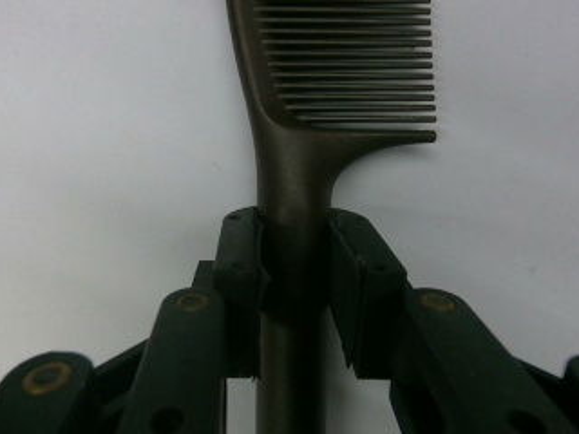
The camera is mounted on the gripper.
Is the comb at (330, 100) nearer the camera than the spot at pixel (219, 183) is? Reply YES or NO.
YES.
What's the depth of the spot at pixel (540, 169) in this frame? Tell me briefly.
Depth: 4.3 in.
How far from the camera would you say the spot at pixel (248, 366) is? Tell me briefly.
Roughly 2.8 in.
